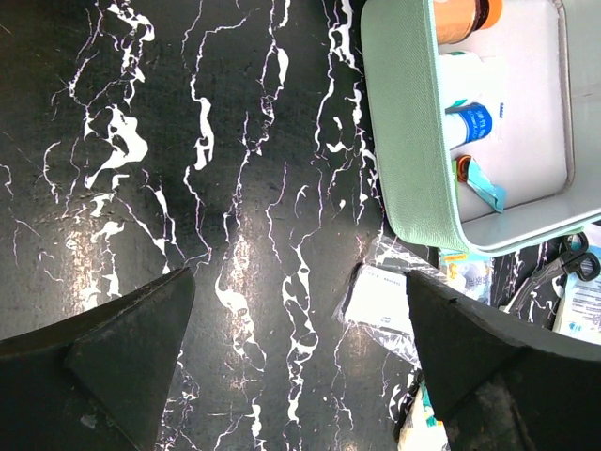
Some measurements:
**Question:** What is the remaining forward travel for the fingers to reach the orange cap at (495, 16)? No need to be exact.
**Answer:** 25 cm

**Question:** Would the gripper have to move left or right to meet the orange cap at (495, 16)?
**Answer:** right

